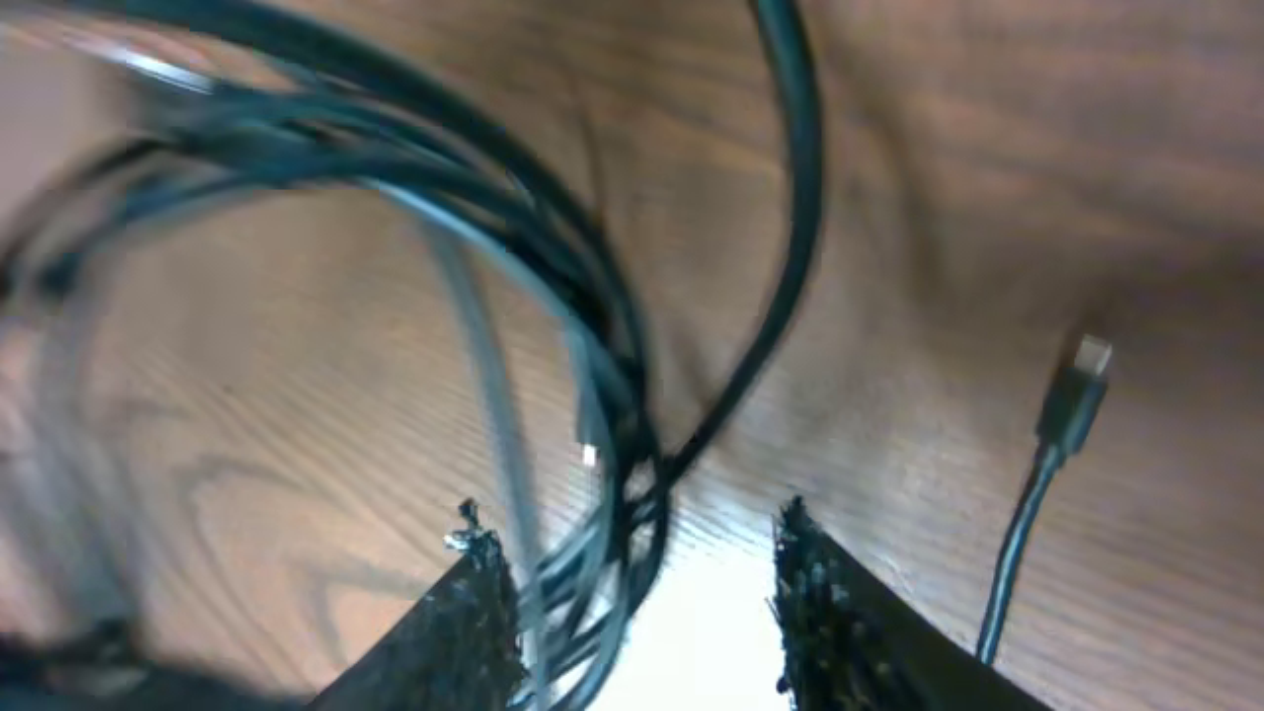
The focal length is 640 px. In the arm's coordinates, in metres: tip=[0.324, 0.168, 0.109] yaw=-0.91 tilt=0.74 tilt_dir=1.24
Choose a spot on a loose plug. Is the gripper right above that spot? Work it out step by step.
Loose plug: at (1071, 386)
Going straight down, the gripper lands at: (792, 524)
Error right in the picture ≈ 0.074 m
Error up in the picture ≈ 0.039 m
Picture right, in the arm's axes = (cos(yaw), sin(yaw)) = (cos(-0.91), sin(-0.91)) = (0.614, -0.790)
Picture up, in the arm's axes = (-sin(yaw), cos(yaw)) = (0.790, 0.614)
Move = error right × picture right + error up × picture up = 0.074 × (0.614, -0.790) + 0.039 × (0.790, 0.614) = (0.076, -0.035) m
New position = tip + move = (0.324, 0.168) + (0.076, -0.035) = (0.400, 0.133) m
Length of the move = √(0.076² + (-0.035)²) = 0.084 m
Lined up (within 0.02 m)? 0.084 ≥ 0.02, so no
